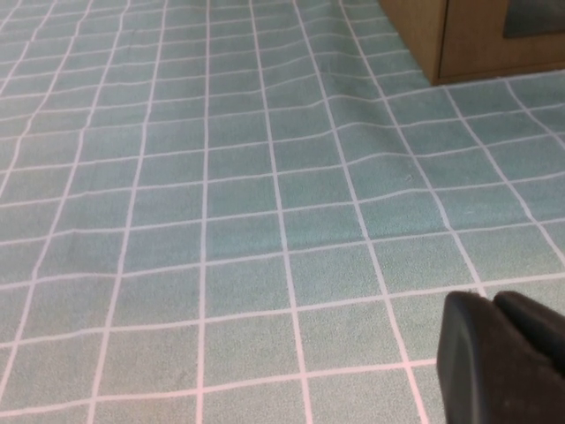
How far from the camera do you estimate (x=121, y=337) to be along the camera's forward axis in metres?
0.266

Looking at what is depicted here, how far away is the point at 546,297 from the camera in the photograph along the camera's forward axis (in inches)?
10.44

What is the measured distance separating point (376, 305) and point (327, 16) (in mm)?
360

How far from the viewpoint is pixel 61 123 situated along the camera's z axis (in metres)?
0.423

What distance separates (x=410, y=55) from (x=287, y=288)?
27.6 cm

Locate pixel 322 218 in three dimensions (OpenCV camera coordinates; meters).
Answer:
(0.027, 0.000, 0.319)

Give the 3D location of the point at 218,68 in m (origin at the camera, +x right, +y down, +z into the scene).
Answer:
(-0.052, -0.133, 0.474)

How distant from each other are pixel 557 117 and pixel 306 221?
20.1 cm

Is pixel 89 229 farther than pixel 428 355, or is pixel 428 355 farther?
pixel 89 229

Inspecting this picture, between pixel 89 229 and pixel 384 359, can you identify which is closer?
pixel 384 359

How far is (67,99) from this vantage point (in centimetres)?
45.1

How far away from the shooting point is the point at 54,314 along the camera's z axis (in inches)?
11.00

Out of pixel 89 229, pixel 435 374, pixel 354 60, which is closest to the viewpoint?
pixel 435 374

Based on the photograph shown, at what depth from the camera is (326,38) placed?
496mm

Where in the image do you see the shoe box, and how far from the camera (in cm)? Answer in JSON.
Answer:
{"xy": [477, 36], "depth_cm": 39.5}

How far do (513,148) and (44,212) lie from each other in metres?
0.306

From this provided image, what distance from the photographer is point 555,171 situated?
0.335 meters

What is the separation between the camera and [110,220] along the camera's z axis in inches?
13.08
